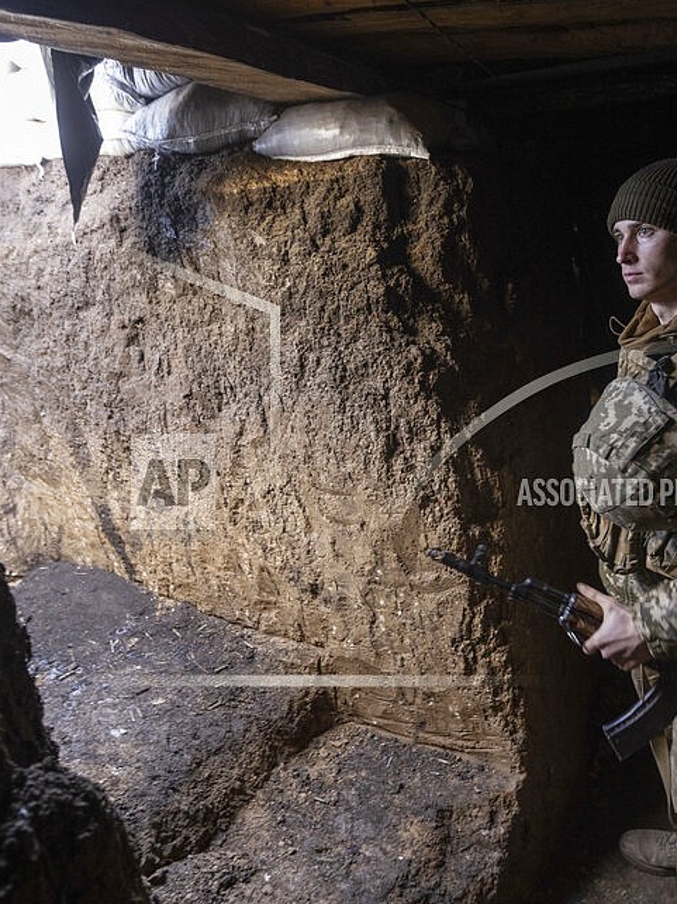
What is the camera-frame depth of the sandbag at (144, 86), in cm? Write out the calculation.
Edge pixels: (91, 70), (188, 81)
Real span across the view ≈ 27.5 cm
Span in the image = √((188 - 91)² + (81 - 70)²) = 98 px
Focal length ≈ 720 px
Distance from the camera = focal length · real span / span in the image = 720 · 27.5 / 98 = 202.0 cm
